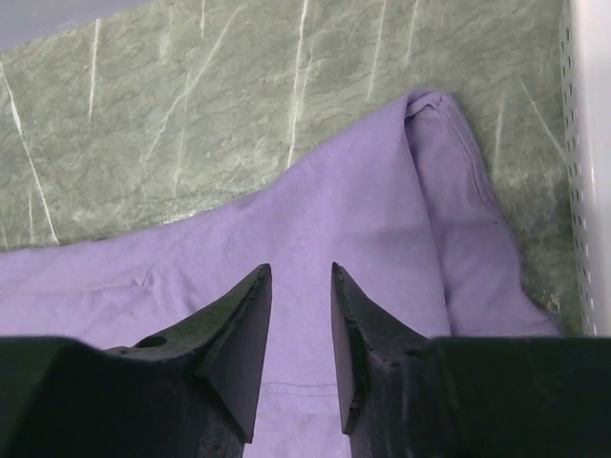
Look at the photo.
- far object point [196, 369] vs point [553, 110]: point [553, 110]
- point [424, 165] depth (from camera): 19.7 centimeters
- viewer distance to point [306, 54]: 21.4 centimeters
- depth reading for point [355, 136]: 19.4 centimeters
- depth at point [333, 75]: 21.1 centimeters
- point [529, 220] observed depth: 19.4 centimeters
